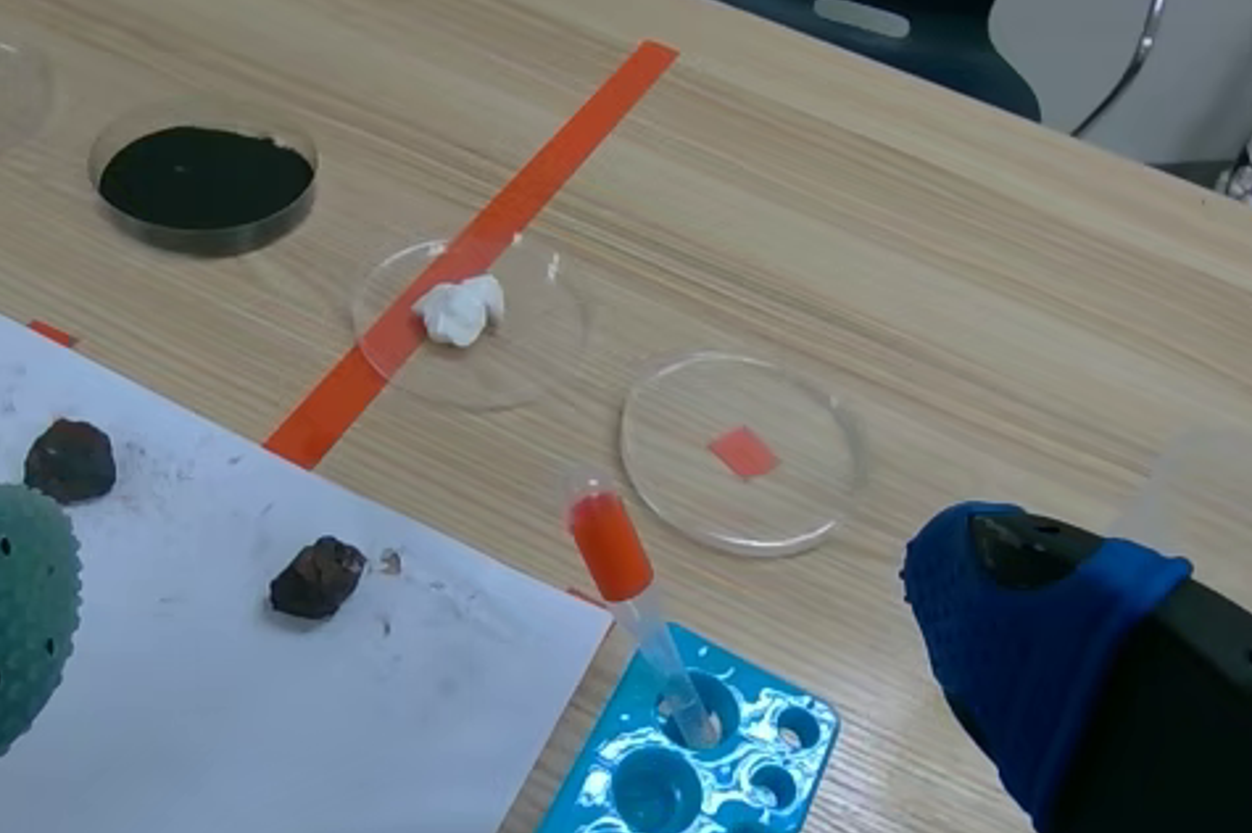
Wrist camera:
To hold on to the dark brown mineral chunk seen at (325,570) for as long as possible while panning, which way should the camera go, left or right?
=> left
Which way should the gripper drift, right or left, to steer clear of the dark brown mineral chunk?
=> right
